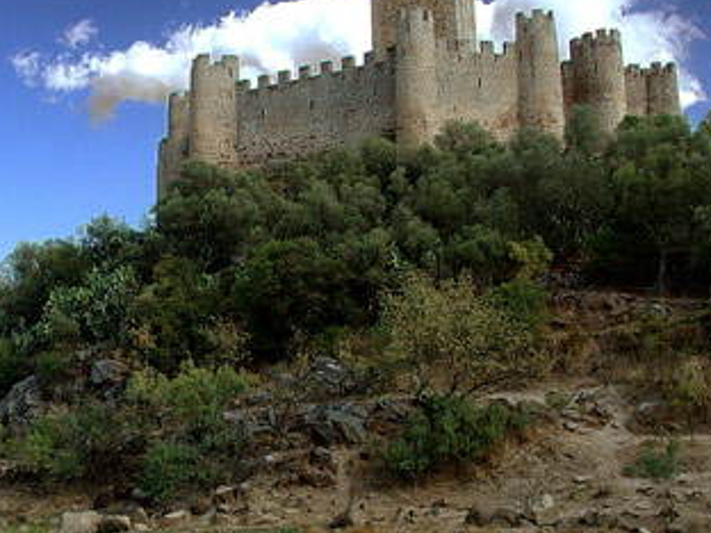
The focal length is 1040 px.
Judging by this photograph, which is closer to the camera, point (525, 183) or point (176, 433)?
point (176, 433)

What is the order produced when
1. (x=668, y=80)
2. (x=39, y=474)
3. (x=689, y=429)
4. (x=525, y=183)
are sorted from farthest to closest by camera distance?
1. (x=668, y=80)
2. (x=525, y=183)
3. (x=39, y=474)
4. (x=689, y=429)

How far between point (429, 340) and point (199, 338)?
13148 mm

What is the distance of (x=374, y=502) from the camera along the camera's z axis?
26.9 metres

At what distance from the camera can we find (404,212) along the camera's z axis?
39.6 m

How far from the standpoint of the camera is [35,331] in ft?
146

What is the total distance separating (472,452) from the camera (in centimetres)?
2704

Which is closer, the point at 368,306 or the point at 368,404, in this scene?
the point at 368,404

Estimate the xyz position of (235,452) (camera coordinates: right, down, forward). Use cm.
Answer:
(-357, 556, 3068)

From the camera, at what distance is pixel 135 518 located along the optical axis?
28.4m

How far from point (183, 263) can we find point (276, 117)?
9756 millimetres

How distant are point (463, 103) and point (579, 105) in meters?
4.69

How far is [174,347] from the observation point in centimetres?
3809

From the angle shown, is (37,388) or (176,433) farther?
(37,388)

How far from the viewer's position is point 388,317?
104 feet

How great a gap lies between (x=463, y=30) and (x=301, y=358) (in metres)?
19.3

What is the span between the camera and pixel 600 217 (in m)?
39.9

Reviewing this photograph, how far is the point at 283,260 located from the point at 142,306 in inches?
253

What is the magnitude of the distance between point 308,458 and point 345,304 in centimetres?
874

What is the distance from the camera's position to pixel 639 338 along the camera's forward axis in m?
32.4

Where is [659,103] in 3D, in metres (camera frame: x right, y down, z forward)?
(12.86, -6.89, 49.48)

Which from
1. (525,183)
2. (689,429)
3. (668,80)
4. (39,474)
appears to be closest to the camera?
(689,429)

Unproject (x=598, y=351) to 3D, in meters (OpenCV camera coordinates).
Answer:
(7.03, 2.63, 32.58)
